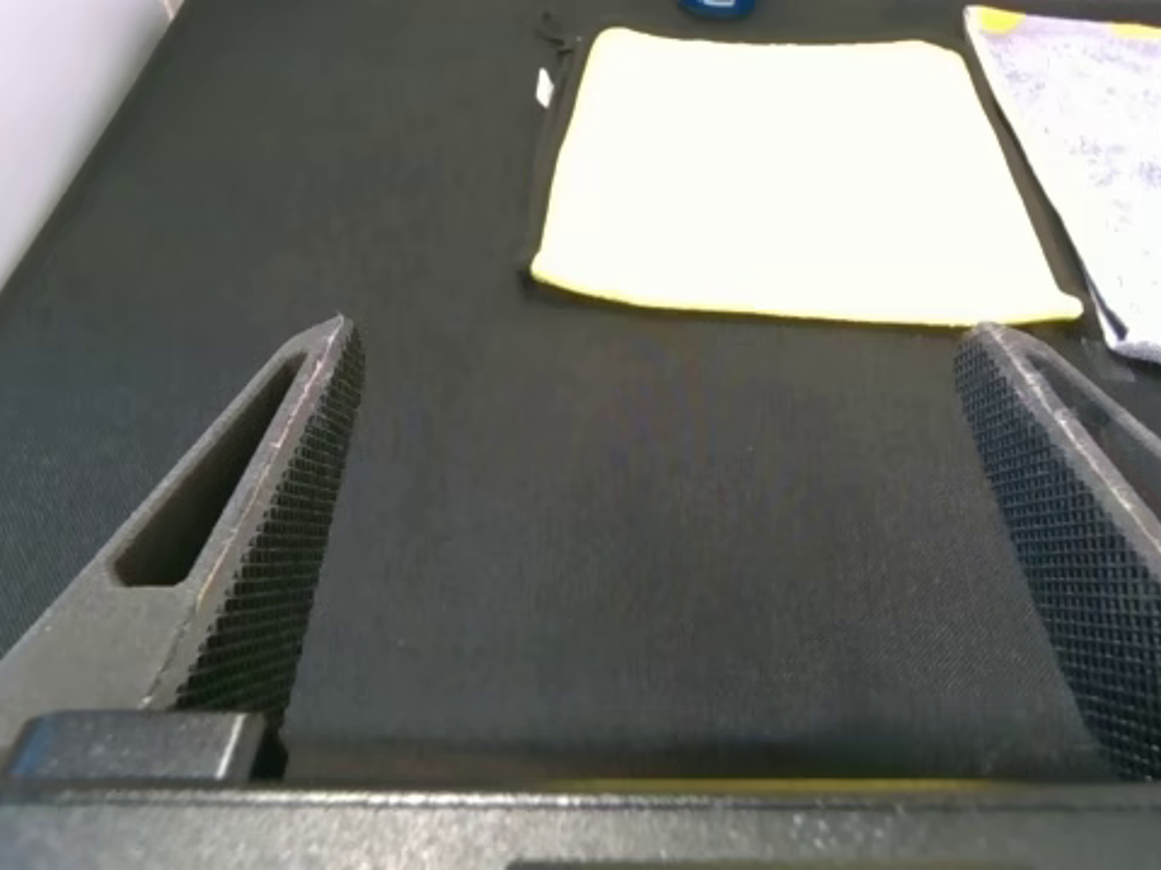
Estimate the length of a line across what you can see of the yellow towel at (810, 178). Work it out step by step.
True size ≈ 29.6 cm
Endpoints: (556, 168), (1015, 187)
Size in pixels = √((1015 - 556)² + (187 - 168)²) = 459 px
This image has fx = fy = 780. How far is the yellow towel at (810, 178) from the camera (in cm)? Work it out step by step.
Distance = focal length × true size / size in pixels = 780 × 29.6 / 459 = 50.3 cm
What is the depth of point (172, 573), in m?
0.084
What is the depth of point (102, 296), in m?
0.427
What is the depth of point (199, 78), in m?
0.579
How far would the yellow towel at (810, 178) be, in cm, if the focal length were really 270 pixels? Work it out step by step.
Distance = focal length × true size / size in pixels = 270 × 29.6 / 459 = 17.4 cm
